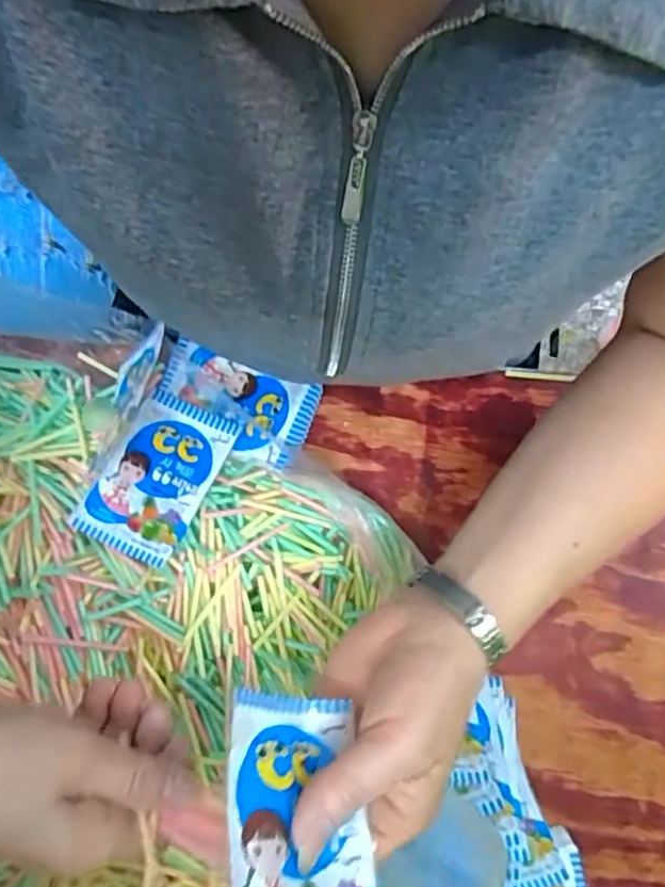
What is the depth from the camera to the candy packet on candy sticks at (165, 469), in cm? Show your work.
Opposite edges: (194, 405), (114, 549)
Real size across the line of sight ≈ 10.6 cm
Apparent size = √((194 - 114)² + (549 - 405)²) = 165 px
Focal length ≈ 660 px
Depth = focal length × real size / apparent size = 660 × 10.6 / 165 = 42.4 cm
